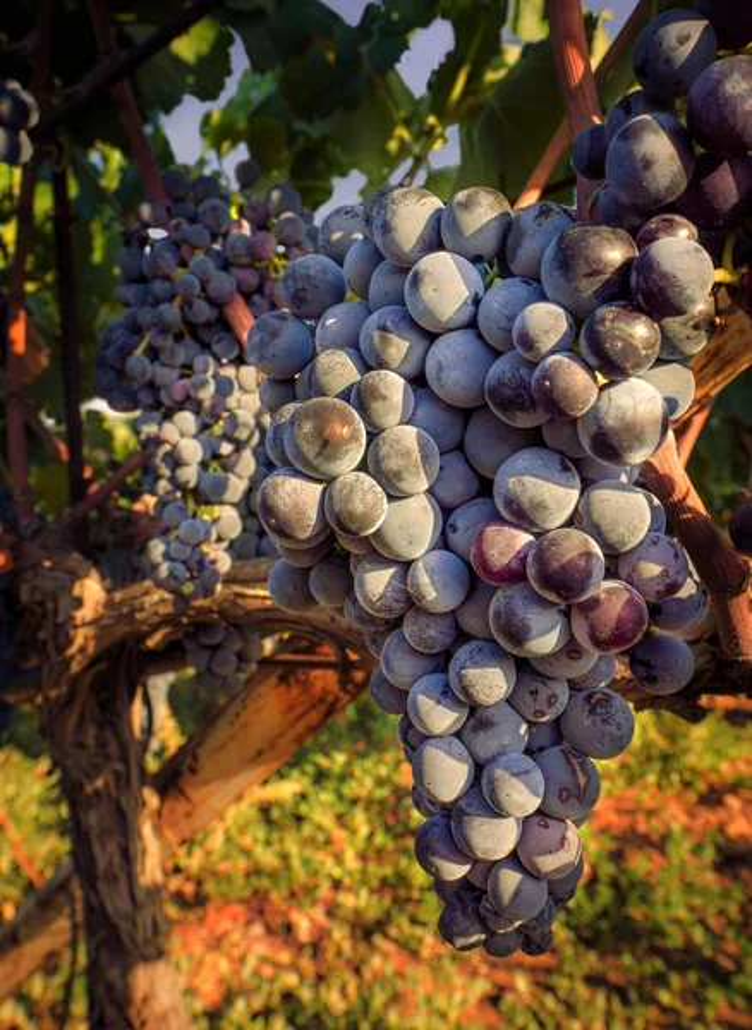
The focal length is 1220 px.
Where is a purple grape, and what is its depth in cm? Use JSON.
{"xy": [610, 618], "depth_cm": 27.2}
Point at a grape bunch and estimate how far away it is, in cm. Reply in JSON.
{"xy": [485, 512], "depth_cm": 28.6}
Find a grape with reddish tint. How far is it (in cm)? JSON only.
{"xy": [588, 268], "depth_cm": 26.0}
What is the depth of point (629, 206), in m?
0.262
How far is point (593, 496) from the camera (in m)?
0.274
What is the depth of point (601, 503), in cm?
27.4
